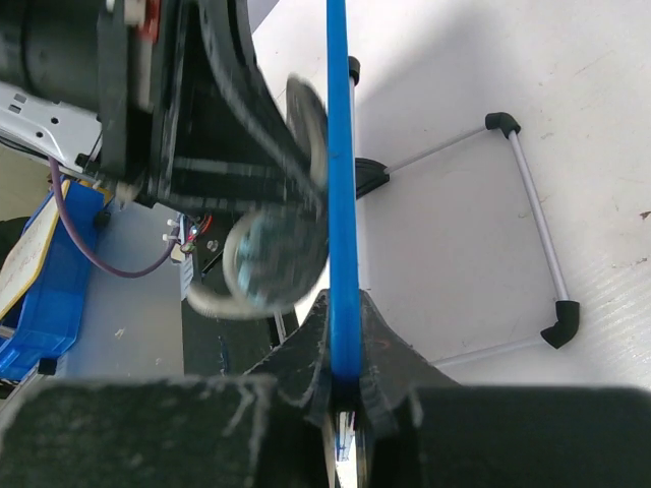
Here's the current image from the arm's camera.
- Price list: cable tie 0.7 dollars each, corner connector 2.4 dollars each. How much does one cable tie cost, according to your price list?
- One cable tie costs 0.7 dollars.
- Are the camera and point (255, 128) separated by more than 4 inches? (Y/N)
- Y.
- Which sits further from the lens, point (596, 26) or point (395, 111)?
- Point (395, 111).
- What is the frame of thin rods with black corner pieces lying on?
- A white surface
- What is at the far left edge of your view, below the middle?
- A blue plastic bin
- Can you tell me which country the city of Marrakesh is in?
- Morocco
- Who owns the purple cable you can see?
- I can't tell from the photo.
- Is point (559, 233) more remote from the camera than the blue bin located at (57, 294)? (Y/N)
- N.
